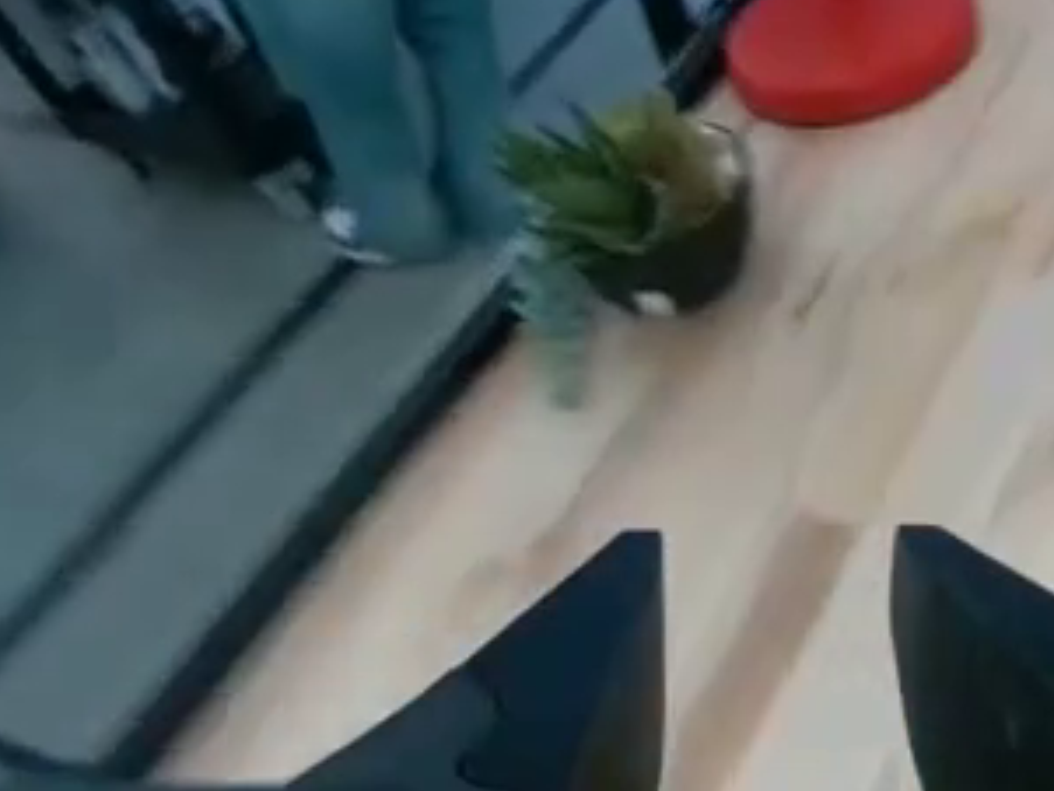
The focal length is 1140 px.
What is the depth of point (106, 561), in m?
1.975
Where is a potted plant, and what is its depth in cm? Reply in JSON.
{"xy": [632, 180], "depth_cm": 49.7}
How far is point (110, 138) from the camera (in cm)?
286.9
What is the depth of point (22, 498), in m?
2.170
